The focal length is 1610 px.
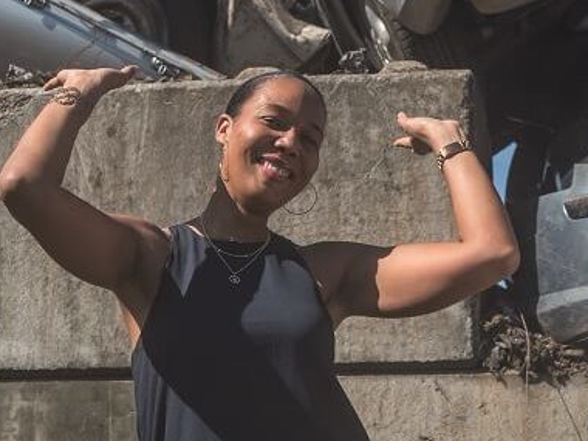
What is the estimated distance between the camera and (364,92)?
4.32 m

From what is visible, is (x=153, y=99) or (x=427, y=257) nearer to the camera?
(x=427, y=257)

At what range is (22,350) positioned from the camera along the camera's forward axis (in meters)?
4.36

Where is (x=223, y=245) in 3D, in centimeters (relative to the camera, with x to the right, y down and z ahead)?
(-12, 4, 263)

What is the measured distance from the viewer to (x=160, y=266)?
2.60m

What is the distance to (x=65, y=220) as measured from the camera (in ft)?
8.23

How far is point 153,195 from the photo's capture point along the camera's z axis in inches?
173

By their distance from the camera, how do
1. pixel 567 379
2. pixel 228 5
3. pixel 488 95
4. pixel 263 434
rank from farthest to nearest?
pixel 228 5, pixel 488 95, pixel 567 379, pixel 263 434

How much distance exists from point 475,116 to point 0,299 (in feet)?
4.54

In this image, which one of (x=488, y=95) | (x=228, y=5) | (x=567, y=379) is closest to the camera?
(x=567, y=379)

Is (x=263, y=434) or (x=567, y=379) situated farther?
(x=567, y=379)

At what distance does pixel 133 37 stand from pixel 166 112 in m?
1.45

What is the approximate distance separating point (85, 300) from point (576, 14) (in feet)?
5.79

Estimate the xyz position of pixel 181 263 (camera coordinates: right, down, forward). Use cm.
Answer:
(-18, 7, 258)

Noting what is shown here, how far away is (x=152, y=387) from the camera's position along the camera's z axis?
2.49 m

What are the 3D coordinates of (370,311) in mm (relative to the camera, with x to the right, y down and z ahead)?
(129, 154, 2725)

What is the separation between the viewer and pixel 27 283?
4392 millimetres

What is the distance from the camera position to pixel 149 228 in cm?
263

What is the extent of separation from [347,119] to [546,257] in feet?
2.12

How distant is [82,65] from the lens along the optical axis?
582 cm

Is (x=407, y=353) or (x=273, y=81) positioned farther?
(x=407, y=353)

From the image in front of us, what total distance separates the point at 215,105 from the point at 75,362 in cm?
79

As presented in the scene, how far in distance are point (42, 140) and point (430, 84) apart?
1.92m
